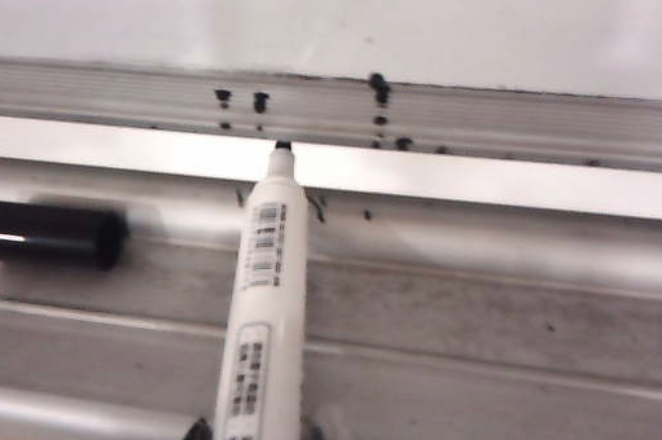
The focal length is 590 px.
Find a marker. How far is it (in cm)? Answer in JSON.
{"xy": [259, 391], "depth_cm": 9.8}
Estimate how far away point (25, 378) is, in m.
0.13
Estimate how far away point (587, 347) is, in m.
0.13
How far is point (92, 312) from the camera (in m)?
0.14
